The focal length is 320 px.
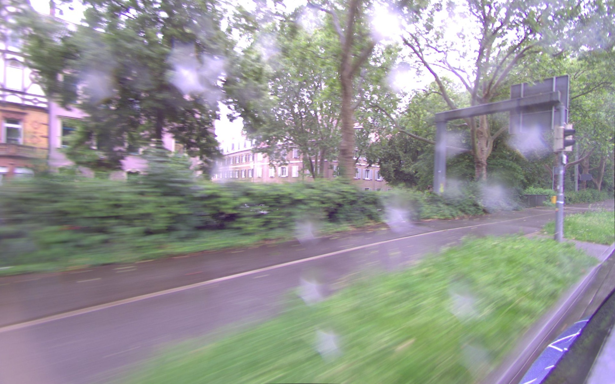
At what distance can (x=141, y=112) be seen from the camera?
16.7 meters

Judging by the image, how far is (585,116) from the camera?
21.9 meters

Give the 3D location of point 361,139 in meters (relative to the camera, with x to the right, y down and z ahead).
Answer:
(5.77, -4.74, 31.66)

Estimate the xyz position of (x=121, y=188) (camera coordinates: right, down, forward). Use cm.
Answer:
(-310, 0, 541)

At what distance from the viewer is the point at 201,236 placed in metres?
6.45

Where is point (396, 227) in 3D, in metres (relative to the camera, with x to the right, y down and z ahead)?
(2.84, 1.14, 9.70)

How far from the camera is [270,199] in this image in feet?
24.0

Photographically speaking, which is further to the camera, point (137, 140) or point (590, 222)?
point (137, 140)

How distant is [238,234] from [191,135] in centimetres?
1637

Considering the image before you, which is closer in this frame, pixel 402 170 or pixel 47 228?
pixel 47 228

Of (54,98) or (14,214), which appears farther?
(54,98)

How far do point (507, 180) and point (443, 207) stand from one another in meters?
8.05

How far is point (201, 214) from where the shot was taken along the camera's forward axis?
703cm

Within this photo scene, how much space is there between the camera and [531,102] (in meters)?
12.1

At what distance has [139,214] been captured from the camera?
5680mm

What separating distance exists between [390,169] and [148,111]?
927 inches

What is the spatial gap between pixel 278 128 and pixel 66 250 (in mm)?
28357

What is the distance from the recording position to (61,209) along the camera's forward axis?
489 centimetres

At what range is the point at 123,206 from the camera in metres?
5.66

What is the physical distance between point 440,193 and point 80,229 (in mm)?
13514

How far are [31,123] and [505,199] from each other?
32.6 meters

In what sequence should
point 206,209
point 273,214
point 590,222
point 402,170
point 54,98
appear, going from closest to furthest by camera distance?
point 206,209 < point 273,214 < point 590,222 < point 54,98 < point 402,170

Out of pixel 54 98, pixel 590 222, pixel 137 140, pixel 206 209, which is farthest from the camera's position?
pixel 137 140
